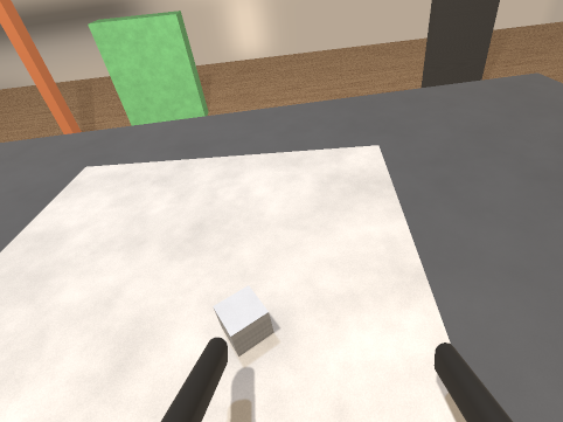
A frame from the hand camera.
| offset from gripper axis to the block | left 45mm, then up 6mm |
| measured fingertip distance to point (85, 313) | 165mm |
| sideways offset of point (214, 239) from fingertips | left 86mm |
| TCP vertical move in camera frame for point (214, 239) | up |
